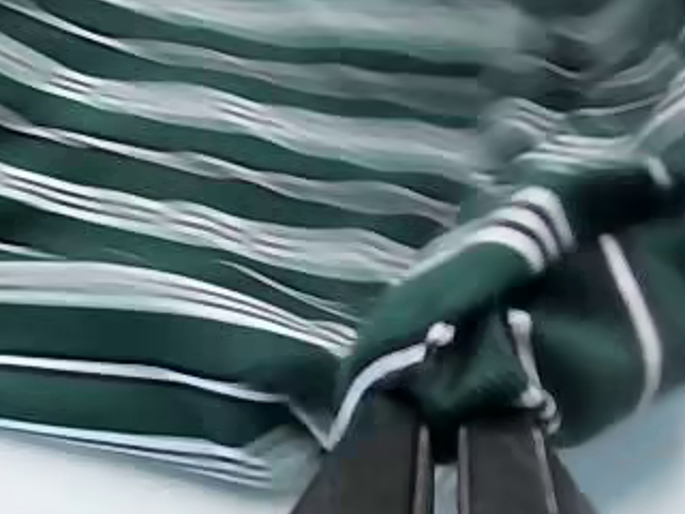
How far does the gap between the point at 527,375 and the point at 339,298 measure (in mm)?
87

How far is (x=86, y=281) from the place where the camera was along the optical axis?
0.17 meters

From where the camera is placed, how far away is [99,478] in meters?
0.15

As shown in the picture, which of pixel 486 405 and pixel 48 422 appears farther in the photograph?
pixel 48 422

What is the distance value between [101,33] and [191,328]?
0.11m

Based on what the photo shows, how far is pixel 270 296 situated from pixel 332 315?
1.7cm

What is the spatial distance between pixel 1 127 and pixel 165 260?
69 millimetres

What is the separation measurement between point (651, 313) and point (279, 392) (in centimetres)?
8.7

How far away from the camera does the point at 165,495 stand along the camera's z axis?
15.0 centimetres

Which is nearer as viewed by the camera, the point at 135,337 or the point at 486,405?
the point at 486,405

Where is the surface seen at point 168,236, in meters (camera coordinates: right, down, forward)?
(-0.045, -0.005, 0.177)

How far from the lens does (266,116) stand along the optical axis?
0.658 ft

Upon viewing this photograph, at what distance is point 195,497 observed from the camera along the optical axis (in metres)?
0.15

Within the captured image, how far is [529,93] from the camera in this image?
0.20m

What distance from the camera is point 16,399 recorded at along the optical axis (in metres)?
0.16

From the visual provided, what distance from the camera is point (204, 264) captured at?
170mm

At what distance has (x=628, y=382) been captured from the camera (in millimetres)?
87

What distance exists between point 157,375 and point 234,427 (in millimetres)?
22

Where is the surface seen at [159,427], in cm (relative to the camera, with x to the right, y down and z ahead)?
(-4.1, 3.9, 15.0)

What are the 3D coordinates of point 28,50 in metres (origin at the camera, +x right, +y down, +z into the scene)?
(-0.093, -0.061, 0.218)

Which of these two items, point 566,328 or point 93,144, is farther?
point 93,144
